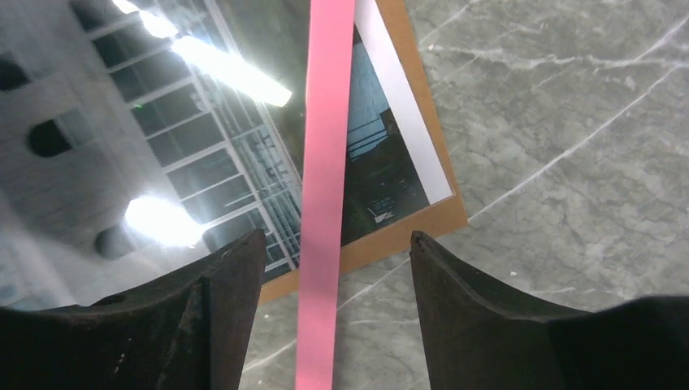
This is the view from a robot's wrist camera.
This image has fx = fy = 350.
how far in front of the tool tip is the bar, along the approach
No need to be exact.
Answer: around 3 centimetres
